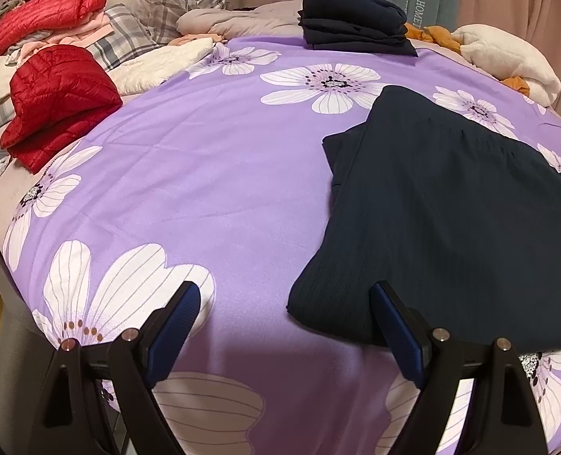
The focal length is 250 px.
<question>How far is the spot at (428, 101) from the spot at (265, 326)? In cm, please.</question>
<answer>34.2</answer>
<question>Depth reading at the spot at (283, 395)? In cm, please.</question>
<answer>10.6</answer>
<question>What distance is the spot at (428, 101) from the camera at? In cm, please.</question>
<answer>26.2</answer>
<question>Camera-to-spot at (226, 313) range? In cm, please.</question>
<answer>13.4</answer>
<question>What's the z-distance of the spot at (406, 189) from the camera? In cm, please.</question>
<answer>16.3</answer>
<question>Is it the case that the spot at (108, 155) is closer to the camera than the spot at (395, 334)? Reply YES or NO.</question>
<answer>NO</answer>
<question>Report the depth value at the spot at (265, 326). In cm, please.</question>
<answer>13.0</answer>
